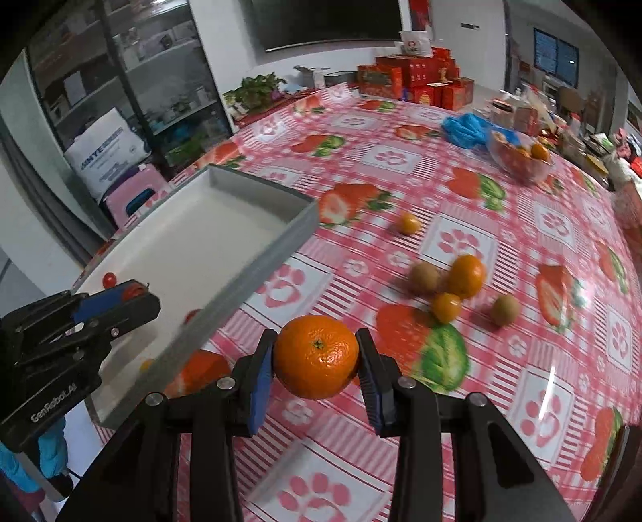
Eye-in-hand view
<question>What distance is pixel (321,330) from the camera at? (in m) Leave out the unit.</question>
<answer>0.101</answer>
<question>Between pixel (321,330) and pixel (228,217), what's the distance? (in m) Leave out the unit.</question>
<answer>0.231</answer>
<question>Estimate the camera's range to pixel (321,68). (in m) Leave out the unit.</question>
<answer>1.479</answer>
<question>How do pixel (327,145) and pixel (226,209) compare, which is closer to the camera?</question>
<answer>pixel (226,209)</answer>
